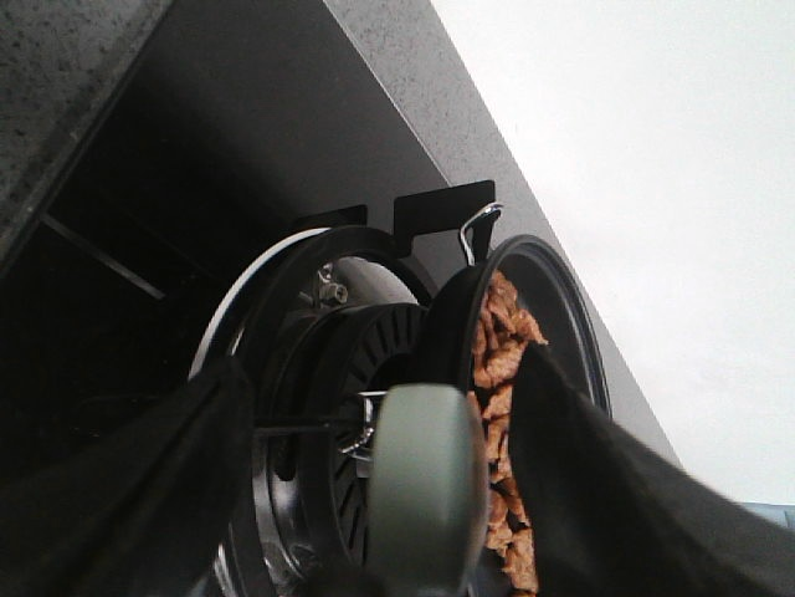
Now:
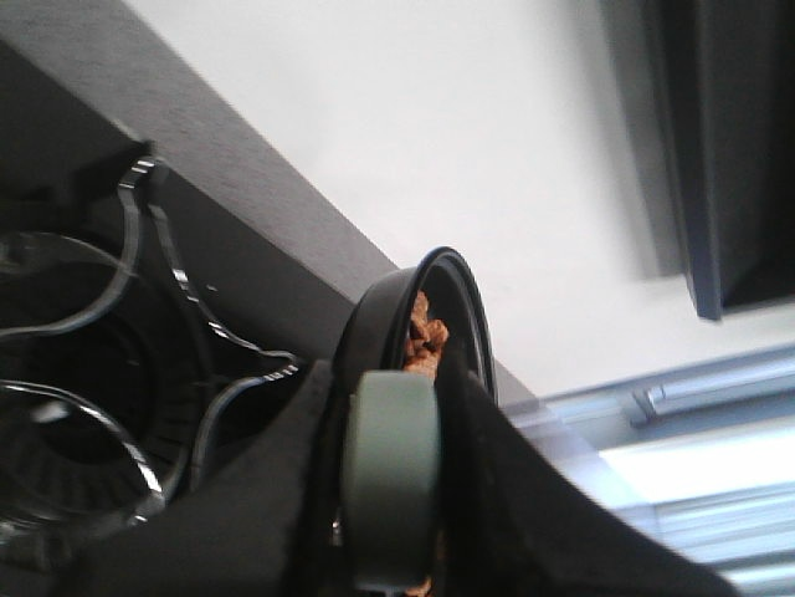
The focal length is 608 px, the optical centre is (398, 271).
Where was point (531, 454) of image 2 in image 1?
on the gripper
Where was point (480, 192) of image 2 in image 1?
[741, 274]
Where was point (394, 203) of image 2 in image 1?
[635, 266]
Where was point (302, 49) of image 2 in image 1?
[610, 95]
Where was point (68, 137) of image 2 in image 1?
[393, 158]
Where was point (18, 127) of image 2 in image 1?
[360, 143]
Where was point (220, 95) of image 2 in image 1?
[501, 128]
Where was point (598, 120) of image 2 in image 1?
out of view
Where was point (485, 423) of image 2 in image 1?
on the gripper
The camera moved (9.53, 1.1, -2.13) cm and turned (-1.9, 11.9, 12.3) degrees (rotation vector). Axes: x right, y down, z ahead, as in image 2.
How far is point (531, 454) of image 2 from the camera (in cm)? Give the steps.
Match in image 1: it moves with the camera, so can't triangulate
Depth ≈ 8.7 cm
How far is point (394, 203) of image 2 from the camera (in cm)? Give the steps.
Match in image 1: (635, 266)
Lens distortion: small
With the camera's turn undone = (635, 266) rotated by (1.9, -11.9, -12.3) degrees = (492, 212)
Parallax in x = 492 - 394 = 98 px
Pixels from centre = 492 - 398 = 94 px
Depth = (focal length × move right - pixels from centre × move ahead) / parallax = (608 × 9.53 - 94 × (-2.13)) / 98 = (5794.24 - (-200.22)) / 98 = 5994.46 / 98 = 61.2 cm
